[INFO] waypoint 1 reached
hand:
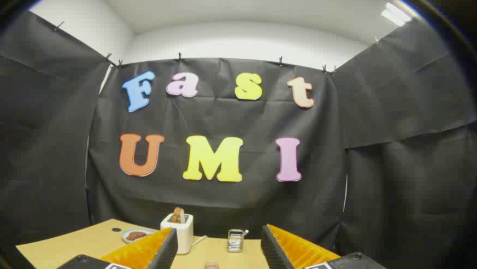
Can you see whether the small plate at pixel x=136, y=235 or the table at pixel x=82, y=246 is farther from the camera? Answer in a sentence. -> Depth comparison of the small plate at pixel x=136, y=235 and the table at pixel x=82, y=246: the farther is the small plate.
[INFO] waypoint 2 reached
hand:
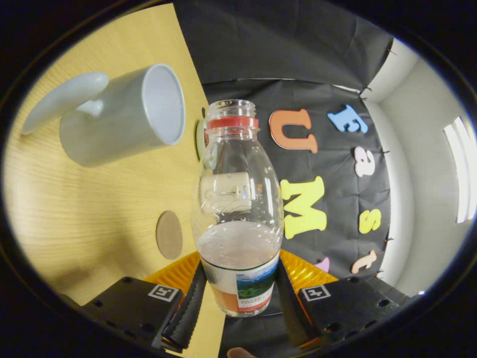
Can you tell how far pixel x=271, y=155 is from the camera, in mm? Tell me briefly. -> Pixel x=271, y=155 lies at roughly 851 millimetres from the camera.
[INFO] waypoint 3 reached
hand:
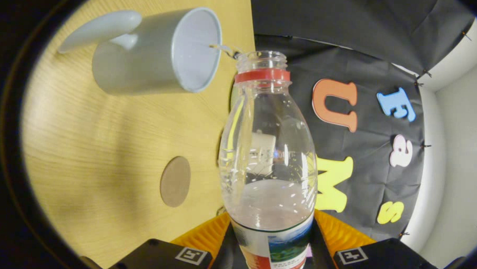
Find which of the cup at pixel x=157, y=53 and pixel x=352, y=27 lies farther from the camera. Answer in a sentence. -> Comparing pixel x=352, y=27 and the cup at pixel x=157, y=53, the more distant object is pixel x=352, y=27.
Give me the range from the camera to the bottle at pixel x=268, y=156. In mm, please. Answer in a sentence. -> The camera sees the bottle at pixel x=268, y=156 at a depth of 89 millimetres.
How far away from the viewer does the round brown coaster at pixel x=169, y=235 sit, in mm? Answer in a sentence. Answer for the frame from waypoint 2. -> In camera coordinates, the round brown coaster at pixel x=169, y=235 has a depth of 266 millimetres.
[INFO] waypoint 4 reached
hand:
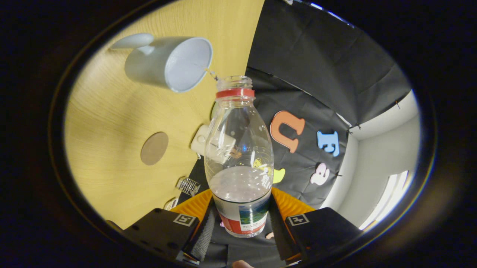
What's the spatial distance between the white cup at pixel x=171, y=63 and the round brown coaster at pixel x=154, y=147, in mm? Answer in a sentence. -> The straight-line distance between the white cup at pixel x=171, y=63 and the round brown coaster at pixel x=154, y=147 is 270 millimetres.
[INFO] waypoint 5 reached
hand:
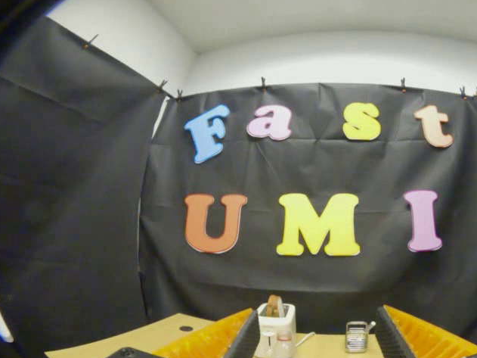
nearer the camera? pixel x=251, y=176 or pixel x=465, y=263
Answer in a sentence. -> Out of pixel x=251, y=176 and pixel x=465, y=263, closest to the camera is pixel x=465, y=263.
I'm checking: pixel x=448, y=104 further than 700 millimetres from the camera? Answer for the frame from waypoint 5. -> yes
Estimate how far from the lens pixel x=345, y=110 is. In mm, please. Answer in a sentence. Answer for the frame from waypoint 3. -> The estimated depth of pixel x=345, y=110 from the camera is 825 millimetres.
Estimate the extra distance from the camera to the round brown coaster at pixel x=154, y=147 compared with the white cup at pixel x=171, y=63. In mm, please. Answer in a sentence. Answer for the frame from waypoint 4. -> Subtracting the depth of the white cup at pixel x=171, y=63 from that of the round brown coaster at pixel x=154, y=147 gives 183 millimetres.
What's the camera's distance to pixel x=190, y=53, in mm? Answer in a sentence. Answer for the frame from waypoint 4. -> From the look of it, pixel x=190, y=53 is 88 millimetres from the camera.
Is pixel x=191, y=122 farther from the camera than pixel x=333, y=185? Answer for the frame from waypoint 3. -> no
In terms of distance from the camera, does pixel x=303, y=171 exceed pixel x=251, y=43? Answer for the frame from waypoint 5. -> no
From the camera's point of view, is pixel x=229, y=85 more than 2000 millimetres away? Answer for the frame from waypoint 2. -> no
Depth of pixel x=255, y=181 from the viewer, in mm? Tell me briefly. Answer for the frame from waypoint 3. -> The z-distance from the camera to pixel x=255, y=181 is 92 millimetres.
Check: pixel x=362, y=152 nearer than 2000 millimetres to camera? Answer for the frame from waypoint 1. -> yes
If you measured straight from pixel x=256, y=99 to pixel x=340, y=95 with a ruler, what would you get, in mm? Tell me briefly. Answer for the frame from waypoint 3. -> Going straight from pixel x=256, y=99 to pixel x=340, y=95 covers 964 millimetres.
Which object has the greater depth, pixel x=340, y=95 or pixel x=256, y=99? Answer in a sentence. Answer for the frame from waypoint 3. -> Of pixel x=340, y=95 and pixel x=256, y=99, the camera is farther from pixel x=340, y=95.
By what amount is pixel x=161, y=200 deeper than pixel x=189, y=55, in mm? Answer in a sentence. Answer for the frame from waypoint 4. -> Pixel x=161, y=200 sits deeper in the scene than pixel x=189, y=55, by 296 millimetres.
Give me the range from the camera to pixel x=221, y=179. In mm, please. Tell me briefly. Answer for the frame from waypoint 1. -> The distance from the camera to pixel x=221, y=179 is 983 millimetres.
